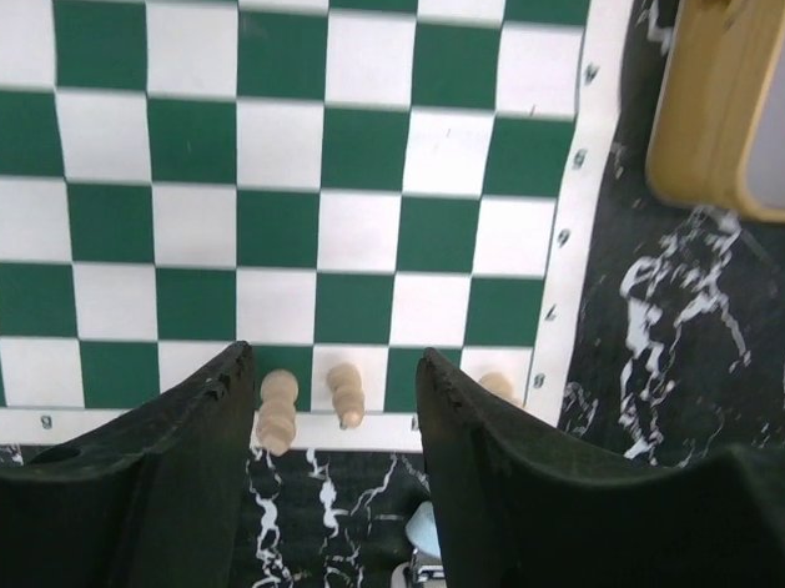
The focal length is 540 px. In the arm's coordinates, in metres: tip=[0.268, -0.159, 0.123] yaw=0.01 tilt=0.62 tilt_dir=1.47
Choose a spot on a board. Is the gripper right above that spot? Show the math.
Board: at (162, 172)
Going straight down, the gripper lands at: (319, 272)
Error right in the image ≈ -0.068 m
Error up in the image ≈ 0.046 m
Image right, in the arm's axes = (cos(yaw), sin(yaw)) = (cos(0.01), sin(0.01)) = (1.000, 0.010)
Image up, in the arm's axes = (-sin(yaw), cos(yaw)) = (-0.010, 1.000)
Move = error right * image right + error up * image up = -0.068 * (1.000, 0.010) + 0.046 * (-0.010, 1.000) = (-0.068, 0.045) m
Goal = tip + move = (0.268, -0.159) + (-0.068, 0.045) = (0.200, -0.114) m
Length of the move = sqrt((-0.068)^2 + 0.045^2) = 0.082 m
Lined up (within 0.02 m)? 0.082 >= 0.02, so no
